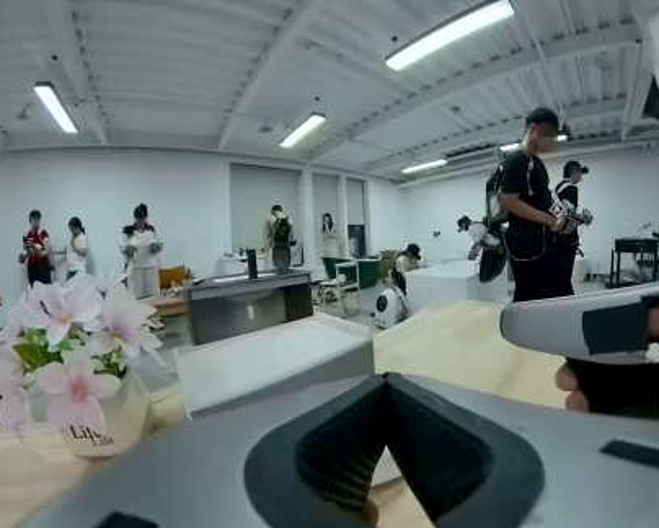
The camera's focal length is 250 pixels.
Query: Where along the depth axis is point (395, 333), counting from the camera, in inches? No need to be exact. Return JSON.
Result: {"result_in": 20}
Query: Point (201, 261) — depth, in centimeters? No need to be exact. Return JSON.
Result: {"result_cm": 405}
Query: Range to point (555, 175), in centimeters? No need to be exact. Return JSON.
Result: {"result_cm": 332}
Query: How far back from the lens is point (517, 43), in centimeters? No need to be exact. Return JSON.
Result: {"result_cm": 144}
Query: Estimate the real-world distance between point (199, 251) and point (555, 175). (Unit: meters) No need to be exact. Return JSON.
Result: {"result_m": 6.63}
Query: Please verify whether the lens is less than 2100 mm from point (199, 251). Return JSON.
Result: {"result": false}
